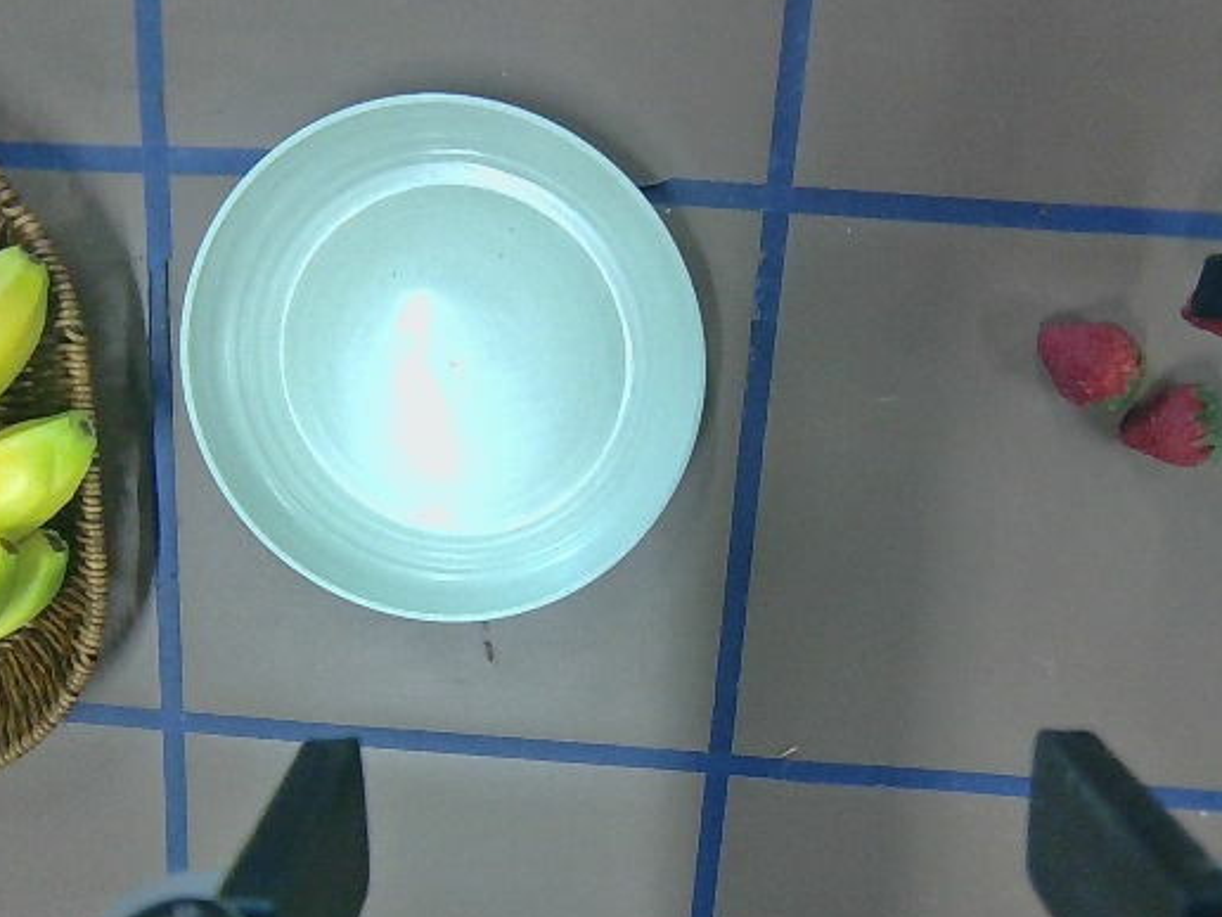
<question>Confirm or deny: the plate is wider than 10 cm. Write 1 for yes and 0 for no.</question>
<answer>1</answer>
